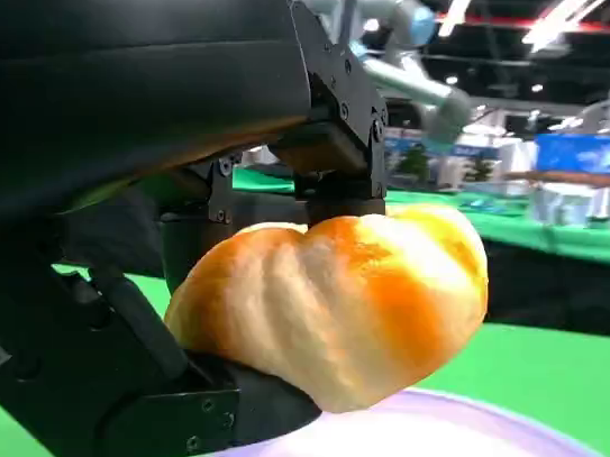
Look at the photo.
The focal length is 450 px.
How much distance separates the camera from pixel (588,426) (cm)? Approximately 26.9 centimetres.
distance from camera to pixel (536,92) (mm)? The depth is 4804 millimetres.
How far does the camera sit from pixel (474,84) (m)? Looks like 4.875 metres.
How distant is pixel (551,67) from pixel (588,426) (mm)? Roughly 5466 millimetres in a straight line.
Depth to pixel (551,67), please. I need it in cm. About 475.1 centimetres.
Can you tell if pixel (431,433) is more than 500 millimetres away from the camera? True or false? false
